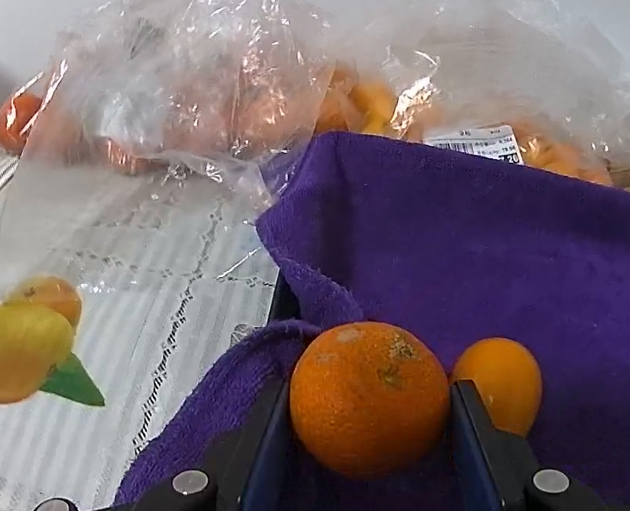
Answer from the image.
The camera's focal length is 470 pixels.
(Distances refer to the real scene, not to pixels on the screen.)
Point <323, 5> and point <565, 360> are 11 inches apart.
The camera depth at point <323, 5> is 12 inches.
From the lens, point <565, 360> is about 7 inches away.
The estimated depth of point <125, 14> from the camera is 9 inches.
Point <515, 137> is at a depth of 10 inches.
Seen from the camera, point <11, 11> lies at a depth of 13 inches.
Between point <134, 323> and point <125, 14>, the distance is 7 inches.
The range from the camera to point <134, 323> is 7 inches.
